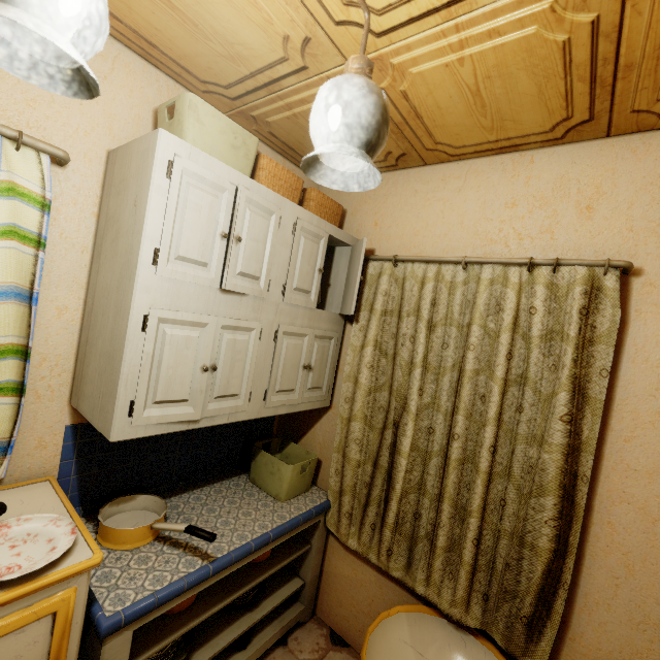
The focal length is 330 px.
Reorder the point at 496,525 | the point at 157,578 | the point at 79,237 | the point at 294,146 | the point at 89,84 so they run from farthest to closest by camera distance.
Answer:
the point at 294,146, the point at 496,525, the point at 79,237, the point at 157,578, the point at 89,84

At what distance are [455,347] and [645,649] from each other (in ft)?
4.39

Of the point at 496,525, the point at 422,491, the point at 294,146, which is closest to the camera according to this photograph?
the point at 496,525

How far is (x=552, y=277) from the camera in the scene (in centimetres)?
144

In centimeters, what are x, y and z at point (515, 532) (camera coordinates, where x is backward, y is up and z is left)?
(-142, -87, -80)

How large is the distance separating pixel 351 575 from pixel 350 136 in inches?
92.4

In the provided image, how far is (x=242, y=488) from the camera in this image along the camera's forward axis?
2.02 meters

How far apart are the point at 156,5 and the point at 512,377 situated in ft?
6.71

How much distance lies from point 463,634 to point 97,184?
2.69m

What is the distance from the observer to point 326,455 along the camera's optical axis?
223 cm

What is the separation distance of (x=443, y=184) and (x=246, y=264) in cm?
123

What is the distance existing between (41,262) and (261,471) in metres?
1.55

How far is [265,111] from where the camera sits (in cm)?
171

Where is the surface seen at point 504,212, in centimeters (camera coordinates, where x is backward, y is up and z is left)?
(-168, 60, -89)

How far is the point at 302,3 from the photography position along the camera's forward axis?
108 cm

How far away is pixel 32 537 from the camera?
3.49ft

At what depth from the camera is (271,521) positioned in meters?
1.75

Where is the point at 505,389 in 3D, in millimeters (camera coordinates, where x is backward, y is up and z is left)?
(-1519, -273, -809)

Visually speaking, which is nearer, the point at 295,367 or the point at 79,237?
the point at 79,237

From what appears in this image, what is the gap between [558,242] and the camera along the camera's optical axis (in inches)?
60.4

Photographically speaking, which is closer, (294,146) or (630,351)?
(630,351)

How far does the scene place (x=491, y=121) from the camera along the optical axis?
148cm

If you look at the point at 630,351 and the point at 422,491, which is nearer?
the point at 630,351
